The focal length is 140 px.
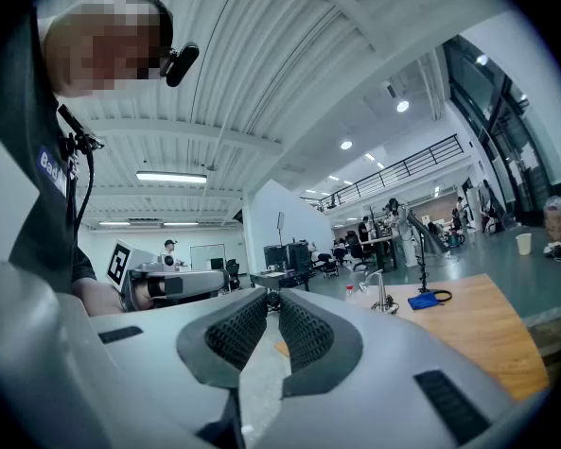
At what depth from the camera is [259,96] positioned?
4.240ft

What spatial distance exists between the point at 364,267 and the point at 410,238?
1.49 meters

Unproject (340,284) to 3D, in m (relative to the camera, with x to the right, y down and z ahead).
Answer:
(1.334, 1.335, 2.934)

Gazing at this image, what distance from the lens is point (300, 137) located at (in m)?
1.78

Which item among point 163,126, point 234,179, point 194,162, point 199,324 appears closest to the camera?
point 199,324

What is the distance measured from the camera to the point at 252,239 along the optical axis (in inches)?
136.57

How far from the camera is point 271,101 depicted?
138.4 cm

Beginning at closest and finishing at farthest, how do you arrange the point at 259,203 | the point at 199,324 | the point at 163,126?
the point at 199,324 → the point at 163,126 → the point at 259,203

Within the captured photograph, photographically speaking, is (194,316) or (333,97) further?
(333,97)

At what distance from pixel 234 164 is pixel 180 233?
343.5 cm

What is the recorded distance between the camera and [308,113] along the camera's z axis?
61.54 inches

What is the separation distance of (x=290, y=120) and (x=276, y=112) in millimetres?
248

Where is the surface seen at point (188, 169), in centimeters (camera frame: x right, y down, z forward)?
(-171.8, -102.8, 229.0)

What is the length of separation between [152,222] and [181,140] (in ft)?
12.59

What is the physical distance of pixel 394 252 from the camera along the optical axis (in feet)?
9.46

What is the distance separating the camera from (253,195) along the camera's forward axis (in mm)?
3641

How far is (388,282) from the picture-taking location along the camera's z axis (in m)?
2.19

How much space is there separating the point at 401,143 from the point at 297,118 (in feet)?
17.02

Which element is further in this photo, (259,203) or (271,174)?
(259,203)

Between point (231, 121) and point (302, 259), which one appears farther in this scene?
point (302, 259)

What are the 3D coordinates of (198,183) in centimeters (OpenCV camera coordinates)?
(-189.4, -93.6, 293.6)

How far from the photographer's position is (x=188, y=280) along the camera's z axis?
14.3cm

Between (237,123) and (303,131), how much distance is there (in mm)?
885
